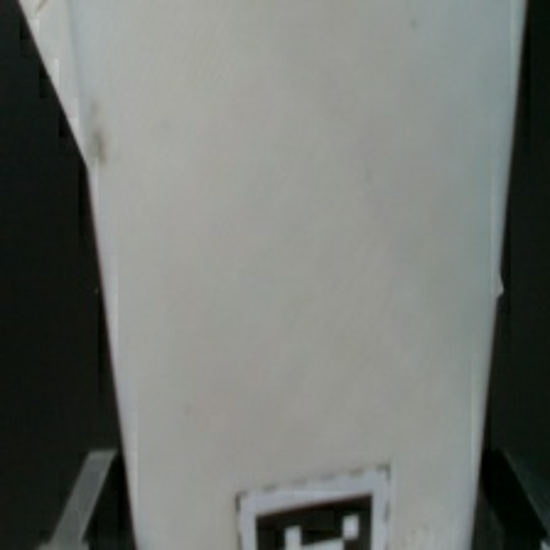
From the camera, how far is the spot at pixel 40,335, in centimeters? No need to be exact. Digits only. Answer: 23
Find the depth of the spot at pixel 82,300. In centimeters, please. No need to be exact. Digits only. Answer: 23
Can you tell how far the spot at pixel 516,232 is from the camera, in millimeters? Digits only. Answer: 240
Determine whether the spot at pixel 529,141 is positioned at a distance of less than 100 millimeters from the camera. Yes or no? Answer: No.
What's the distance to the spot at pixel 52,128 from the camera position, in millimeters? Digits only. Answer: 210
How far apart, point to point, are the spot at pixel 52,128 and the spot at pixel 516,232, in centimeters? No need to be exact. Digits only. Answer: 27
